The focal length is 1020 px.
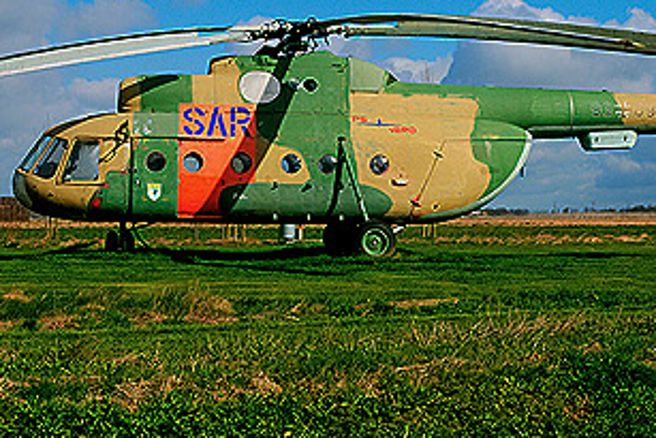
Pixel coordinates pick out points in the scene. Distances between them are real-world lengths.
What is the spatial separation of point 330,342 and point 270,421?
9.13 ft

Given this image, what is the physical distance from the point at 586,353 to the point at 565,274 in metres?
10.2

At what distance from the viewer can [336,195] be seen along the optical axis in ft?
80.0

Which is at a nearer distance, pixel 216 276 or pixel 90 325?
pixel 90 325

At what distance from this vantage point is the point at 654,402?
414 inches

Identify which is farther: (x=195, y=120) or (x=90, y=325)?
(x=195, y=120)

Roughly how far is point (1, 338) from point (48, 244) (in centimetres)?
2421

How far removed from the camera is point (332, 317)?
49.4 ft

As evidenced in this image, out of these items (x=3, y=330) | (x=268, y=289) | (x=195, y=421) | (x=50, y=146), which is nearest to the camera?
(x=195, y=421)

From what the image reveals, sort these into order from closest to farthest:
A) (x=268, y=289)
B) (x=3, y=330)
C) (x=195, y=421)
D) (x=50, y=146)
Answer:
(x=195, y=421) → (x=3, y=330) → (x=268, y=289) → (x=50, y=146)

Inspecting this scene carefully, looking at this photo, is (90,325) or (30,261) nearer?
(90,325)

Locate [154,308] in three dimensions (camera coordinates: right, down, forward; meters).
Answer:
(-2.56, 1.33, 15.32)

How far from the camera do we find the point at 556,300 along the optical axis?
16.6 metres

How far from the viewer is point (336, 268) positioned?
2245 centimetres

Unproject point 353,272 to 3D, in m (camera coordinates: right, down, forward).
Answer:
(0.54, 1.12, 21.46)

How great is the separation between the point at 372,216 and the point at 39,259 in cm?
801

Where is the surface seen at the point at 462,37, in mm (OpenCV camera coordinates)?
(2772, -3739, 20925)

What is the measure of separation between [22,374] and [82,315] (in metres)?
4.19

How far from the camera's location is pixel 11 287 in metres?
17.0

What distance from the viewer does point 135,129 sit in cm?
2330

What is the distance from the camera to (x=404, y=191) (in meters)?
24.8

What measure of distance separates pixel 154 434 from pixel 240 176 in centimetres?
1482

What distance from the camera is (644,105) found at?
2612cm
